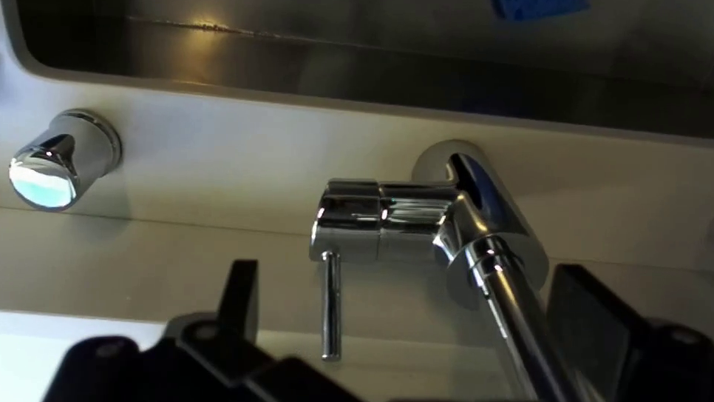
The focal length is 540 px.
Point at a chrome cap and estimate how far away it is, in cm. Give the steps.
Location: (68, 161)
Endpoints: (21, 197), (109, 122)
Size in the image = √((109 - 21)² + (197 - 122)²) = 116 px
Physical size ≈ 7.2 cm
Depth = focal length · physical size / size in the image = 540 · 7.2 / 116 = 33.5 cm
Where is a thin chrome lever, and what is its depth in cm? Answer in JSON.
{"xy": [331, 307], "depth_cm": 28.4}
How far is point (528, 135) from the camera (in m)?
0.356
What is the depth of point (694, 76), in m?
0.500
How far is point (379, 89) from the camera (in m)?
0.406
